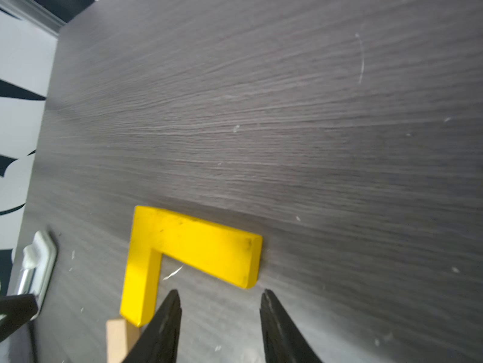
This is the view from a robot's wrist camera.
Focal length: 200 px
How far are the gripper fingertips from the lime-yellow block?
approx. 3.8cm

